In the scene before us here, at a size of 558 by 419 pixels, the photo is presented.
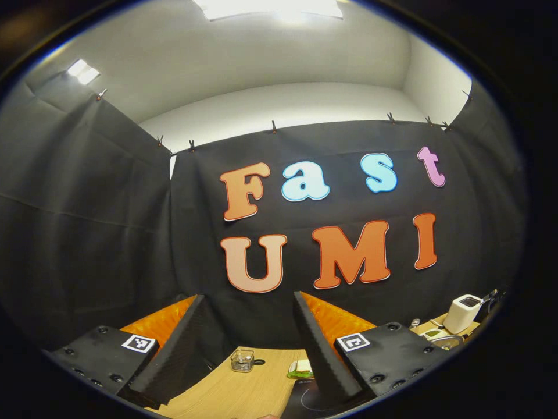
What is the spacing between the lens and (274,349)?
68.5 centimetres

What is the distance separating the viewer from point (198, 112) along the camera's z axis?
1.916m

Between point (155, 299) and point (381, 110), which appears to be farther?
point (381, 110)

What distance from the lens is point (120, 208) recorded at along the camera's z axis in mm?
566

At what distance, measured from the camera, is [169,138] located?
1.867m

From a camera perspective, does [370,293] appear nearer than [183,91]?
Yes

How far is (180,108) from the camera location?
198.6 cm

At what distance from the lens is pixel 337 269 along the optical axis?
728 mm

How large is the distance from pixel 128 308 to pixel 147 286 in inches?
6.72

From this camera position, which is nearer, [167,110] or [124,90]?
[124,90]

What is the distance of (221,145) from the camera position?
997 mm

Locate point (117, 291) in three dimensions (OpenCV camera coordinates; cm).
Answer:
(-58.7, 36.1, 43.4)

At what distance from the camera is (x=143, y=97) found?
1508 mm

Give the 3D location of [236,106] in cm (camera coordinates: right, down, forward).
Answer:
(-44.2, -139.6, 186.5)

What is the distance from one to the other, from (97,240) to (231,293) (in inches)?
26.08

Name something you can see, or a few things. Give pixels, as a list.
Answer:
- small clear container (242, 360)

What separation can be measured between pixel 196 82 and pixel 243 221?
2152mm

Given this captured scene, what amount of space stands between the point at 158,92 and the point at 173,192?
6.322ft
